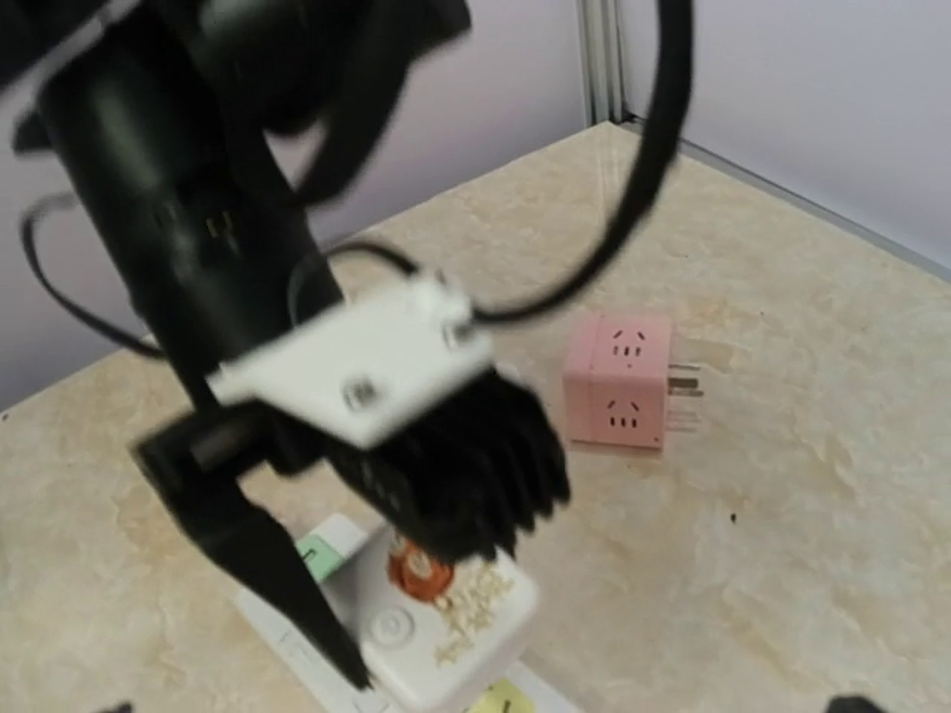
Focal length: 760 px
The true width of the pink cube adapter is 0.058 m.
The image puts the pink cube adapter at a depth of 0.419 m.
